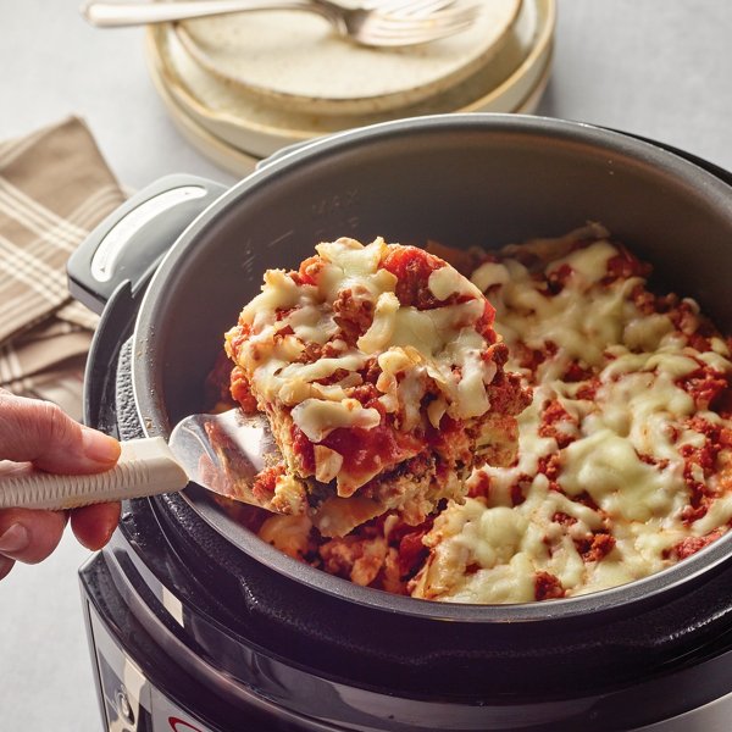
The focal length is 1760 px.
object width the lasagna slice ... 8.9 cm
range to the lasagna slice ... 55.5 cm
